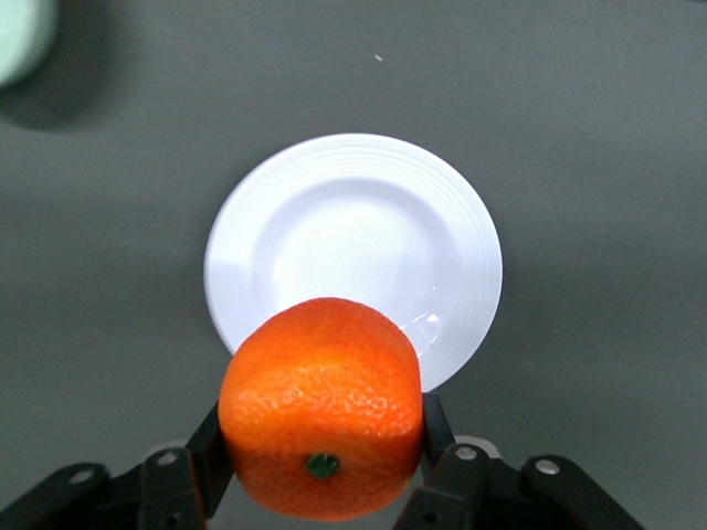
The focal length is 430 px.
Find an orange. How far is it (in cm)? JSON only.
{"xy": [320, 400], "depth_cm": 11.7}
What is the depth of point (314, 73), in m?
0.31
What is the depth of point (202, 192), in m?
0.33
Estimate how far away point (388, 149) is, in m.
0.30
